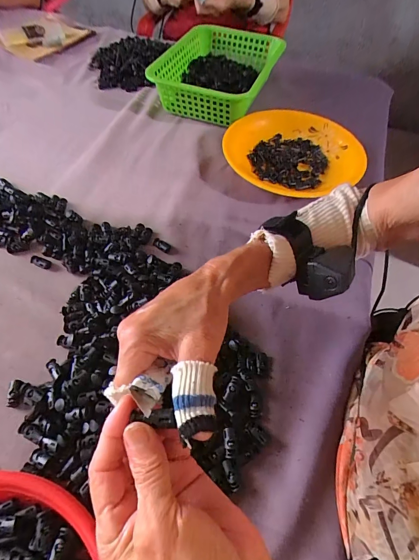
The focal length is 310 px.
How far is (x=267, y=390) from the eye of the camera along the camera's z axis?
0.35 m

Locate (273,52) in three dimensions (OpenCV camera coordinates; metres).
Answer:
(0.145, -0.518, 0.714)

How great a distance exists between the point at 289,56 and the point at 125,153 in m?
0.48

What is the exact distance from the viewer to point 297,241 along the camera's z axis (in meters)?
0.28

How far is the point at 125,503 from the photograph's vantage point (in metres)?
0.17

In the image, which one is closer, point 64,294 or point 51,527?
point 51,527

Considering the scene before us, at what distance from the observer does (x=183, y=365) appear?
0.19 metres

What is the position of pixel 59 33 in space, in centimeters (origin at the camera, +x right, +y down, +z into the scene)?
(-39.0, -64.0, 81.5)

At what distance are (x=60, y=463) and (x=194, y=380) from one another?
21.7 cm

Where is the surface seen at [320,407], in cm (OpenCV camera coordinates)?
(12.2, 14.0, 34.4)

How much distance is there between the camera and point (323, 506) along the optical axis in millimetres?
294

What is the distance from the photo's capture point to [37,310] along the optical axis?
15.83 inches

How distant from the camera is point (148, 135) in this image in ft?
2.02

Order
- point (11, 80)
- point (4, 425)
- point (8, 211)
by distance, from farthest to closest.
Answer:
point (11, 80), point (8, 211), point (4, 425)

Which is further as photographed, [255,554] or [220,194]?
[220,194]

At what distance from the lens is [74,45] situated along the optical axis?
2.683 feet

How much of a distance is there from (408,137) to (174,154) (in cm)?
124.6

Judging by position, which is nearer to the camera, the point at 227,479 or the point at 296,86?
the point at 227,479

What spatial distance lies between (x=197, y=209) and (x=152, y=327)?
0.34 metres

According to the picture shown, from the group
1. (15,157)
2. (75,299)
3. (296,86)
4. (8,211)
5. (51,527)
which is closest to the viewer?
(51,527)

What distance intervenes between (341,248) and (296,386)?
16.4 cm

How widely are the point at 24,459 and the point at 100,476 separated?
0.625 ft

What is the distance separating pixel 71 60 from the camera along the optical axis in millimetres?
806
